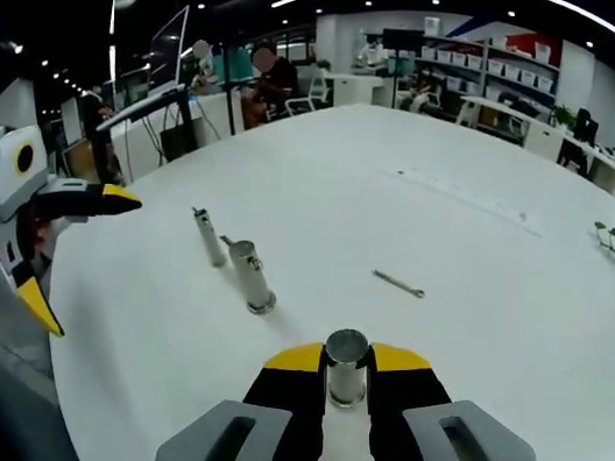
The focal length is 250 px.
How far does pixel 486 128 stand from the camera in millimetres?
3294

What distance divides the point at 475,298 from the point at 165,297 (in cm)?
29.9

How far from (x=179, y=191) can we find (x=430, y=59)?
5.420 m

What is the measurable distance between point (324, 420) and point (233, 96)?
2.165 m

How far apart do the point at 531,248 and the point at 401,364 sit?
0.951 feet

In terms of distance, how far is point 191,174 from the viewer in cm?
44.8

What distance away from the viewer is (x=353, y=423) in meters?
0.120

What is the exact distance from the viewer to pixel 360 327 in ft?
0.587

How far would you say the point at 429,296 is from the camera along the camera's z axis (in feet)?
0.636

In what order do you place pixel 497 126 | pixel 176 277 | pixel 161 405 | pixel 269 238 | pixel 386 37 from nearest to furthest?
pixel 161 405 → pixel 176 277 → pixel 269 238 → pixel 386 37 → pixel 497 126

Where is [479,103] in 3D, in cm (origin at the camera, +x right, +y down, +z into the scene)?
(194.4, -152.3, 207.3)

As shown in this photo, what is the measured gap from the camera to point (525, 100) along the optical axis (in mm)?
2644

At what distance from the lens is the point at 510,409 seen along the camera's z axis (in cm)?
9.6

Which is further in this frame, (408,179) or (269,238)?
(408,179)

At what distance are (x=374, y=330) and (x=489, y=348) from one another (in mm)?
101

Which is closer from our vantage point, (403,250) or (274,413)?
(274,413)

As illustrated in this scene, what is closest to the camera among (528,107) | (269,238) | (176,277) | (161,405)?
(161,405)

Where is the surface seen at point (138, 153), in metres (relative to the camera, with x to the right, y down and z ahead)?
(-1.368, -0.612, 1.557)

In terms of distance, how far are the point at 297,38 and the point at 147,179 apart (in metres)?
6.043

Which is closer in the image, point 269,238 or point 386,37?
point 269,238

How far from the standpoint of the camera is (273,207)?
1.062 ft

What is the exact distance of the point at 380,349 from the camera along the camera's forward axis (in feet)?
0.330

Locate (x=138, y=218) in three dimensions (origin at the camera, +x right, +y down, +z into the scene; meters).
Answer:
(-0.281, -0.021, 0.337)
